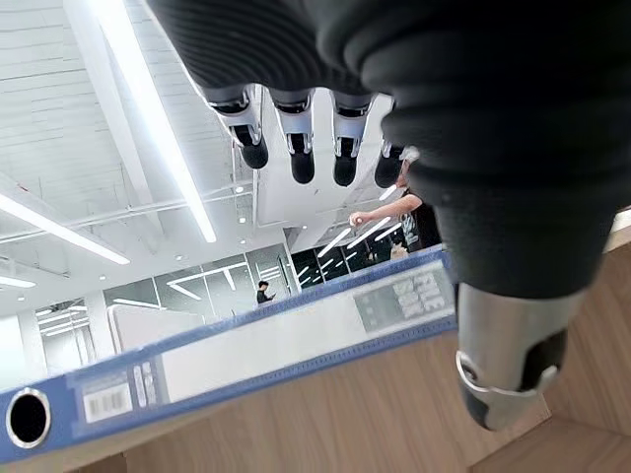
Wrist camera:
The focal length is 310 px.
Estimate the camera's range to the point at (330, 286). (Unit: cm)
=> Estimated at 15.7 cm.
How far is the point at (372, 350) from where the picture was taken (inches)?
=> 6.0 in.
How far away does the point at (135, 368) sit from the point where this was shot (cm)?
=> I'd estimate 16.1 cm.
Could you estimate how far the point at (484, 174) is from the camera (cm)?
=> About 5.3 cm.
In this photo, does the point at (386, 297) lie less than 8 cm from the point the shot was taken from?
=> no
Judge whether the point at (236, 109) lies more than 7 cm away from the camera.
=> yes
